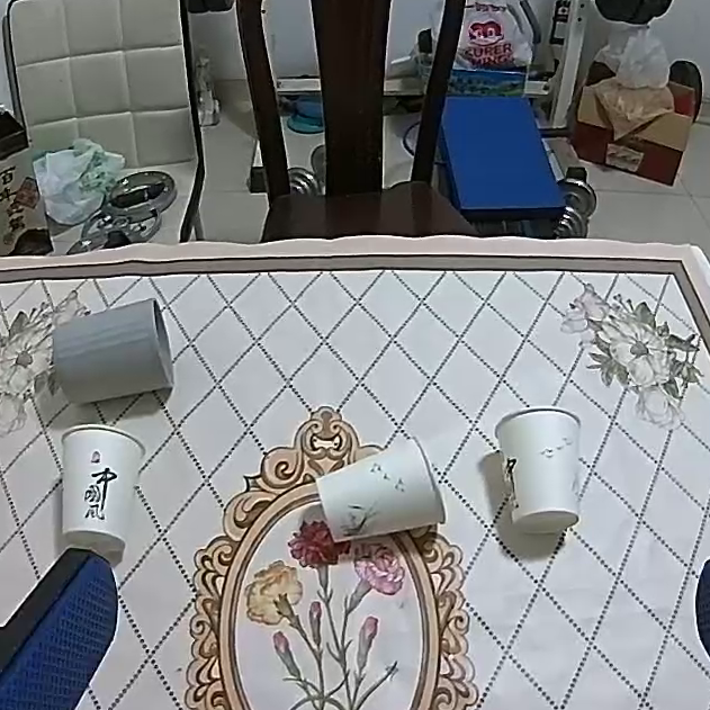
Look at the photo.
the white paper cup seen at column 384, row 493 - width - 6 centimetres.
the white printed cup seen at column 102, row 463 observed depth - 51 centimetres.
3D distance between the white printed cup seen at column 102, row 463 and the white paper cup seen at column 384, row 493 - 23 centimetres.
